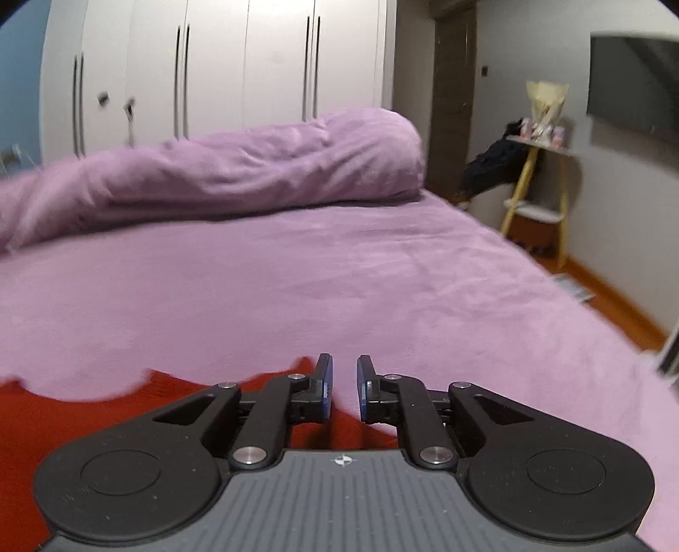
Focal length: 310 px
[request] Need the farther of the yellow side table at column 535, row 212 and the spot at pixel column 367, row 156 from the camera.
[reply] The yellow side table at column 535, row 212.
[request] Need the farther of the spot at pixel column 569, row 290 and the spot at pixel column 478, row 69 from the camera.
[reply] The spot at pixel column 478, row 69.
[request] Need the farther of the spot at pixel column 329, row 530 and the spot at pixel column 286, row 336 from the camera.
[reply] The spot at pixel column 286, row 336.
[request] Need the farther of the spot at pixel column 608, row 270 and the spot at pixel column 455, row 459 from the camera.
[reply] The spot at pixel column 608, row 270.
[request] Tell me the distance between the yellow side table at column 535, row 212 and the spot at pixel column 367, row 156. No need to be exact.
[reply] Approximately 59 in.
